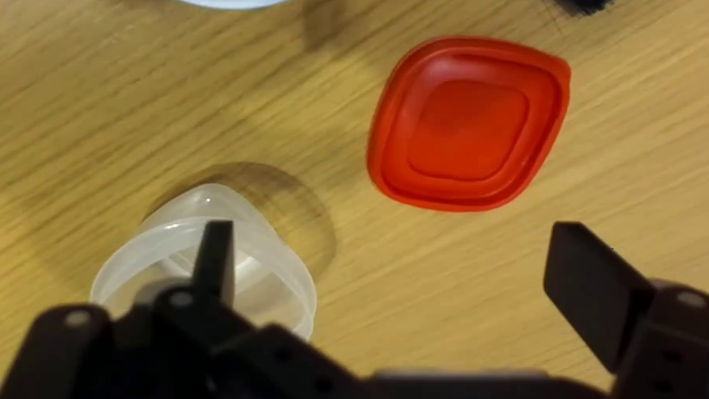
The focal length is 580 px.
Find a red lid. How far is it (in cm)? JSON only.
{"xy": [474, 97], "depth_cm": 34.5}
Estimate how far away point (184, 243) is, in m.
0.30
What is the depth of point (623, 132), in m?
0.37
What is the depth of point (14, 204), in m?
0.36
